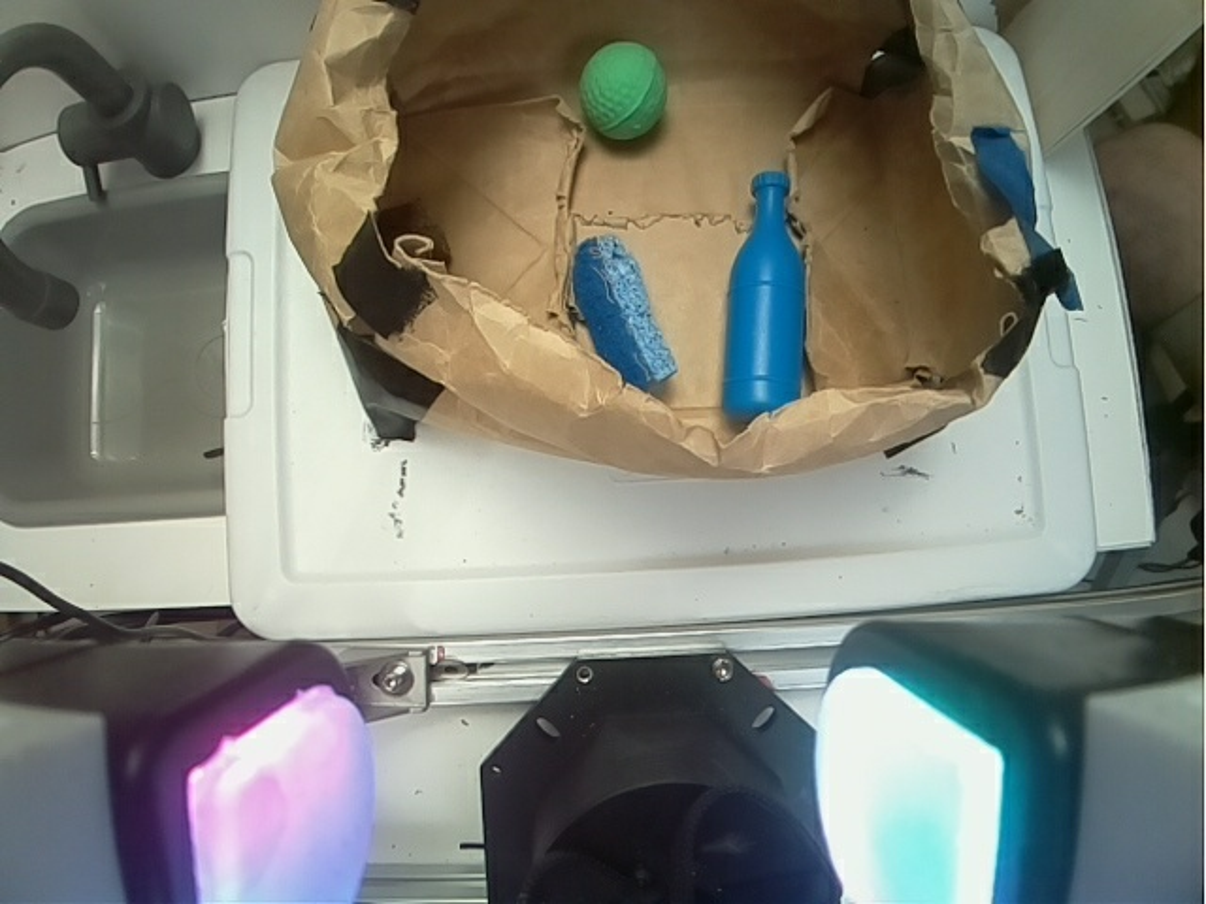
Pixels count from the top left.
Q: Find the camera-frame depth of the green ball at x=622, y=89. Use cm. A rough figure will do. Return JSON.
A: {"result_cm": 27}
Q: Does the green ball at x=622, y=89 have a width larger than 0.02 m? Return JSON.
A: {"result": true}
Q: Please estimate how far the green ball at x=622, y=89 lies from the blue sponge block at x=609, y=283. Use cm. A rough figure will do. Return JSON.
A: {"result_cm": 9}
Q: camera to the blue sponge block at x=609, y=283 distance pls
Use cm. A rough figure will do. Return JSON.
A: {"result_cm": 26}
